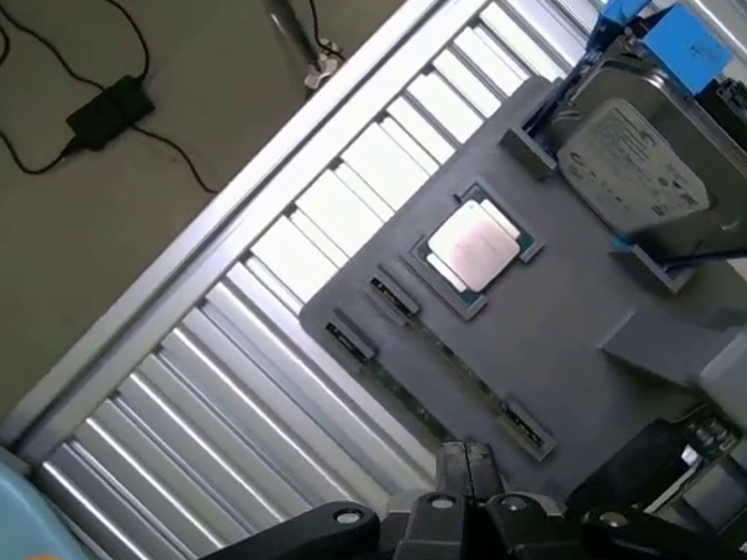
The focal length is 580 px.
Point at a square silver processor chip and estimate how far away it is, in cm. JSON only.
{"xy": [474, 245], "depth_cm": 32.9}
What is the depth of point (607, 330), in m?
0.343
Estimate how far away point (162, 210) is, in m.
1.223
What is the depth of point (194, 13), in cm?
120.6
